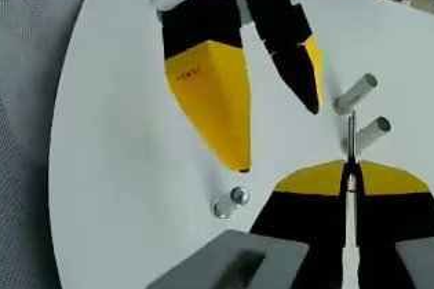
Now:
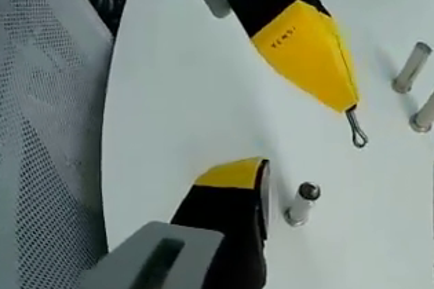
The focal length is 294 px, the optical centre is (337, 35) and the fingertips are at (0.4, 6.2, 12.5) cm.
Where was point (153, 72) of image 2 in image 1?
[115, 42]
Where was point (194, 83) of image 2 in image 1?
[151, 63]
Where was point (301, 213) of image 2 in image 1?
[227, 209]
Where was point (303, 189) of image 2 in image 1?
[235, 192]
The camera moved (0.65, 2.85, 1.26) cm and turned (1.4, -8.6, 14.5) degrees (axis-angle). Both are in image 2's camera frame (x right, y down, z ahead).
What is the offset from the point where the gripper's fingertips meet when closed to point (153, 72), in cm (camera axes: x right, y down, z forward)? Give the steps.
In image 1: (115, 42)
Lens distortion: too large to triangulate
Depth by eye: about 26.2 cm
Right of the camera: about -19.2 cm
Down from the camera: about 3.8 cm
From the fingertips = (right, down, depth) - fingertips = (-19.2, 3.8, 26.2) - (0.4, 6.2, 12.5) = (-19.6, -2.4, 13.7) cm
Would closing now pinch that exact spot? no
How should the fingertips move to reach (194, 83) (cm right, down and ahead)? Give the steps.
In image 1: (151, 63)
Lens distortion: too large to triangulate
Depth by eye: about 27.0 cm
Right of the camera: about -14.4 cm
Down from the camera: about 4.8 cm
From the fingertips = (right, down, depth) - fingertips = (-14.4, 4.8, 27.0) - (0.4, 6.2, 12.5) = (-14.8, -1.4, 14.5) cm
Would closing now pinch that exact spot? no
